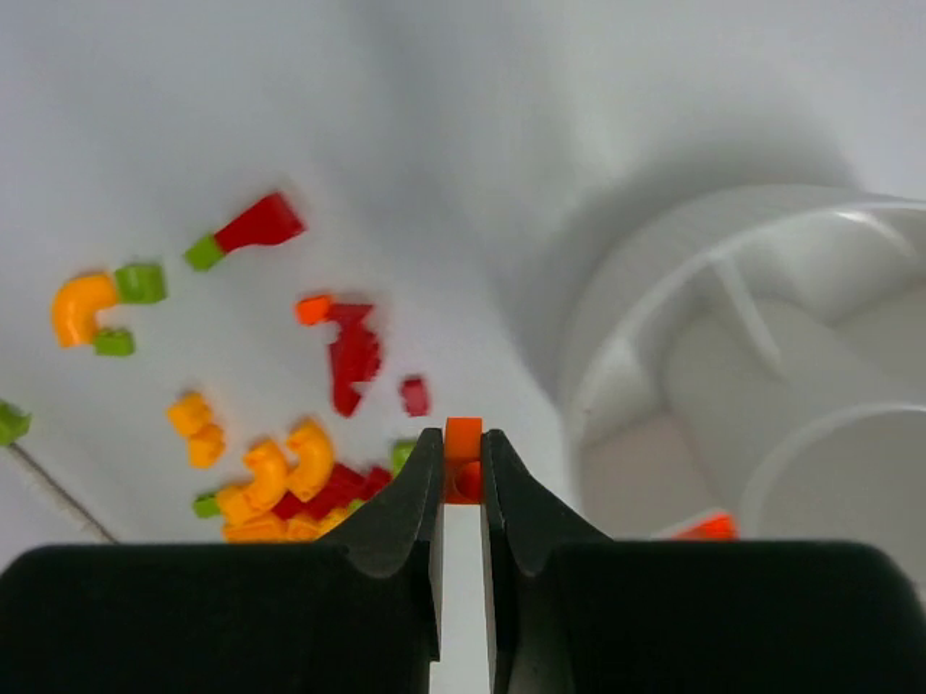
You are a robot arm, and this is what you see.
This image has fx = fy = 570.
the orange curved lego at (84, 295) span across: 3 cm
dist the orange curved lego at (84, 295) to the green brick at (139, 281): 3 cm
